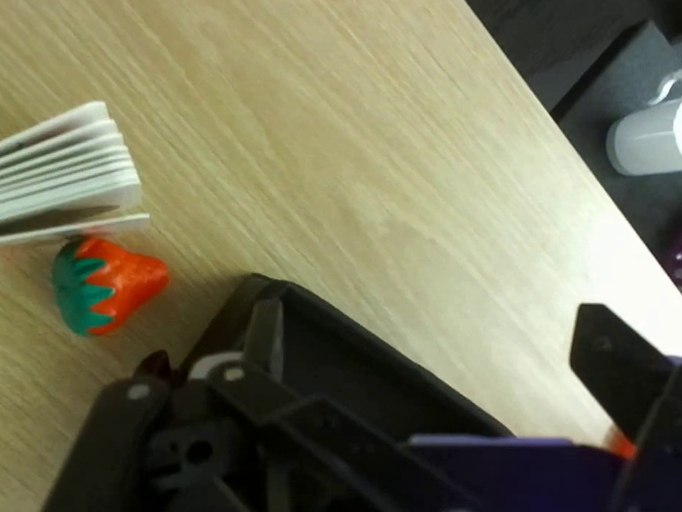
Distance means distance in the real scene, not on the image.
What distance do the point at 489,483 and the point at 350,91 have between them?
0.253m

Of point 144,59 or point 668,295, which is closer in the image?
point 144,59

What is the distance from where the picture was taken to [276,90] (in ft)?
0.947

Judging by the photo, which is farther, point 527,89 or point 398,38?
point 527,89

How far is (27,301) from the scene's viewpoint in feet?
0.825

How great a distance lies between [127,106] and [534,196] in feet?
0.816

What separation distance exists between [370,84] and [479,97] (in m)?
0.073

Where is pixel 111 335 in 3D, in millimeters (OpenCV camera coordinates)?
(-114, 40, 265)

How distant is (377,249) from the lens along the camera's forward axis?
1.027 feet

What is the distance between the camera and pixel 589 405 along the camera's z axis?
372 millimetres

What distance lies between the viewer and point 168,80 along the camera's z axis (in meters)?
0.270

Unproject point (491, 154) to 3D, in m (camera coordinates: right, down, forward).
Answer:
(0.094, -0.064, 0.337)

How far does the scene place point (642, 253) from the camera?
38.3 centimetres

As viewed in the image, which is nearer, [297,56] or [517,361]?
[297,56]

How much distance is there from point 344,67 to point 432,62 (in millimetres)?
57

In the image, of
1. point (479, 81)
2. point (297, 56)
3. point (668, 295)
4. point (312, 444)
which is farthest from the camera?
point (668, 295)

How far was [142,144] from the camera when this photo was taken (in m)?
0.267

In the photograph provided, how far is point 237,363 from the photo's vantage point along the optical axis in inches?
4.60

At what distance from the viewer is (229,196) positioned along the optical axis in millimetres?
282

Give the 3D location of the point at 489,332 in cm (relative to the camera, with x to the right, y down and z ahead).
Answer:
(9.4, 4.9, 34.2)

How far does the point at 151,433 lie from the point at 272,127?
21.8 centimetres

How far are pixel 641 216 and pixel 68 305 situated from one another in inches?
23.04

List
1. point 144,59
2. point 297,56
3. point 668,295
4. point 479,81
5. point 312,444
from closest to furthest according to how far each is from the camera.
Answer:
point 312,444 → point 144,59 → point 297,56 → point 479,81 → point 668,295
